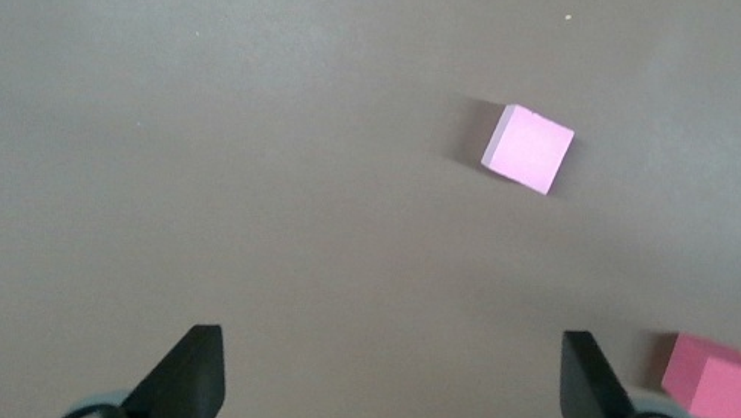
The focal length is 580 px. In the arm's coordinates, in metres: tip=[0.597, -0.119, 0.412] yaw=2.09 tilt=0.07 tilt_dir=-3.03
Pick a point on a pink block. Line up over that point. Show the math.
Pink block: pixel (529, 145)
Spot straight below the gripper: (408, 196)
Gap right in the picture ≈ 0.110 m
Gap up in the picture ≈ 0.051 m
Picture right, in the arm's axes = (cos(yaw), sin(yaw)) = (cos(2.09), sin(2.09)) = (-0.496, 0.868)
Picture up, in the arm's axes = (-sin(yaw), cos(yaw)) = (-0.868, -0.496)
Move = gap right × picture right + gap up × picture up = 0.110 × (-0.496, 0.868) + 0.051 × (-0.868, -0.496) = (-0.099, 0.070) m
Goal = tip + move = (0.597, -0.119) + (-0.099, 0.070) = (0.498, -0.049) m
Length of the move = √((-0.099)² + 0.070²) = 0.121 m
Lined up before moving (within 0.02 m)? 0.121 ≥ 0.02, so no
